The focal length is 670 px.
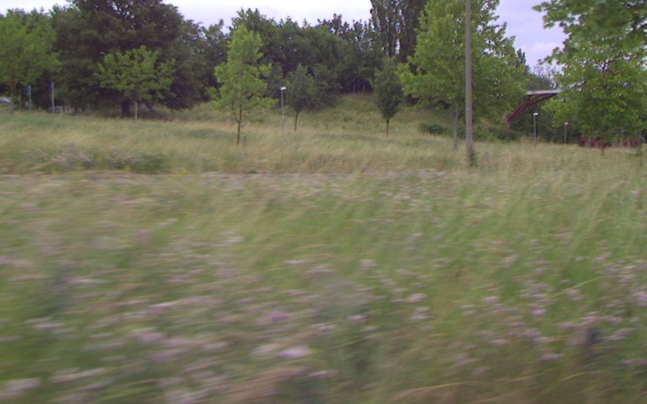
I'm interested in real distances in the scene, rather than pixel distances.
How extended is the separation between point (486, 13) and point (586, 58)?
16189 mm

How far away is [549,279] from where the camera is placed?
4081mm

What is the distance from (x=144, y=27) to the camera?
5265 centimetres

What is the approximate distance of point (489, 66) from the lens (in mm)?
37256

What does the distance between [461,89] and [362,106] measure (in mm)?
37684

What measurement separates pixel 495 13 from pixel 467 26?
3.51 metres

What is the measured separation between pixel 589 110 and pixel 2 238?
55059 mm

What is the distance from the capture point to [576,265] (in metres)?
4.82

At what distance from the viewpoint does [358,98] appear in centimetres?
7752

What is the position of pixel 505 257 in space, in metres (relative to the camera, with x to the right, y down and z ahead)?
(1.08, 0.31, 4.15)

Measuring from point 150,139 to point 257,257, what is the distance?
919 inches

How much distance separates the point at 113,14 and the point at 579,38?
150ft

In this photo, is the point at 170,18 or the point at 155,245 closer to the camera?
the point at 155,245

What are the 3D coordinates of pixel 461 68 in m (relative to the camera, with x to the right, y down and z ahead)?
(7.62, -7.17, 37.77)

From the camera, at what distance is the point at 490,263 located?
412 cm

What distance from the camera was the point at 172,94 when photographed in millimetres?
56265

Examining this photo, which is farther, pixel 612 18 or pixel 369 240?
pixel 612 18

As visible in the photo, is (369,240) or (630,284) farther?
(369,240)

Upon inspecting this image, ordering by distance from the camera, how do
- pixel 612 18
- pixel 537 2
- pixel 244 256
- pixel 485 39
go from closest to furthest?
pixel 244 256 → pixel 612 18 → pixel 537 2 → pixel 485 39

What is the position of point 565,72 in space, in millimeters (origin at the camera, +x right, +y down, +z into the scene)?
(18880, -9799, 53548)

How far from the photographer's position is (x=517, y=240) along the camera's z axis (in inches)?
192

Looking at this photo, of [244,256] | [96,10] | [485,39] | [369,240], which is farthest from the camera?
[96,10]

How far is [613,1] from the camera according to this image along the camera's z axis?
39.5 feet
